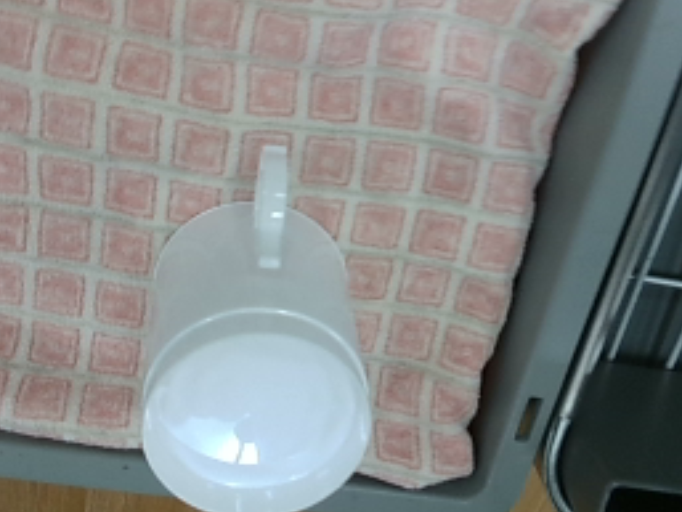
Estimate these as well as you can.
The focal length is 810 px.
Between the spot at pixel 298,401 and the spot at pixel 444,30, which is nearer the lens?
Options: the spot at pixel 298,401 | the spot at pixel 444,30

the spot at pixel 298,401

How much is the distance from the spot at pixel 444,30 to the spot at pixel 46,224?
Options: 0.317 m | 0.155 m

0.155 m

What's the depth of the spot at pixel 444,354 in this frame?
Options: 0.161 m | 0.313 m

0.313 m

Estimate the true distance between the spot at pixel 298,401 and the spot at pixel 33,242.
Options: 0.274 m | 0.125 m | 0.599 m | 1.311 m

0.125 m

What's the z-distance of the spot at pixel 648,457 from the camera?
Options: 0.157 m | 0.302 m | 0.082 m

0.302 m

